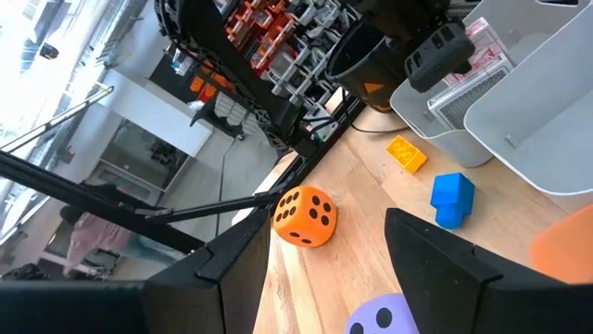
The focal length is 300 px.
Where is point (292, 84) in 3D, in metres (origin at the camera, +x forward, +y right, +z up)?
(2.193, -0.041, 0.615)

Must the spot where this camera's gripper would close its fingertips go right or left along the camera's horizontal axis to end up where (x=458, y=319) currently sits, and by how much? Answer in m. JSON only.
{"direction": "right", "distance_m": 0.025}

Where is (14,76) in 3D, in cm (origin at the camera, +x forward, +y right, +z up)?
(320.5, -307.4, 99.8)

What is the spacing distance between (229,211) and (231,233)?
2.032 feet

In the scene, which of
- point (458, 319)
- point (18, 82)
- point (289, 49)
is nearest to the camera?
point (458, 319)

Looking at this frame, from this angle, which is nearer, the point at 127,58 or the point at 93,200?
the point at 93,200

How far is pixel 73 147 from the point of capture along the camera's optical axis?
454.5 cm

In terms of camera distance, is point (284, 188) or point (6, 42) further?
point (6, 42)

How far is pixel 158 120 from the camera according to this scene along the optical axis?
4874 mm

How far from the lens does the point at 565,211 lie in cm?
25.9

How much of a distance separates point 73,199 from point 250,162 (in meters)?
3.225

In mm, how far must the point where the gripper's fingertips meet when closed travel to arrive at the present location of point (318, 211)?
382

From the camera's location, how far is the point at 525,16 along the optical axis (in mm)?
361

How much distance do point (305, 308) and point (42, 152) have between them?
5.125 metres

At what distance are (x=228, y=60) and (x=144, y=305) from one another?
502 millimetres

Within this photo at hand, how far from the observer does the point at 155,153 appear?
4.979 m

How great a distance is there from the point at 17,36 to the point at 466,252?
437.7cm

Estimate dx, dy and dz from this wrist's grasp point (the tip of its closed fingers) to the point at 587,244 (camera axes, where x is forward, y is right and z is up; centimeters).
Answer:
(9.1, 18.6, -3.3)

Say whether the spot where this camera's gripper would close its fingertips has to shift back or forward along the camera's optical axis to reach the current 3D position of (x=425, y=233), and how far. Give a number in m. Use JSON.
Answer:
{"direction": "back", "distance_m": 0.029}

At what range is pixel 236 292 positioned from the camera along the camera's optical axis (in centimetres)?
6.8

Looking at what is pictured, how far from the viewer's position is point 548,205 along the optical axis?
27.3 cm

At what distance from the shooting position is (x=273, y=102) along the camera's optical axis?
57.9 cm

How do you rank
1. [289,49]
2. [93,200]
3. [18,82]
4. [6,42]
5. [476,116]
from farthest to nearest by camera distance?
[18,82], [6,42], [289,49], [93,200], [476,116]

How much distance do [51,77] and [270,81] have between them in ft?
10.350

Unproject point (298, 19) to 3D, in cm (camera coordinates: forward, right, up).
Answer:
(197.1, 0.6, 98.6)

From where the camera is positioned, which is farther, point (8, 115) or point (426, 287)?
point (8, 115)

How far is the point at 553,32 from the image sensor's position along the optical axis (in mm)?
349
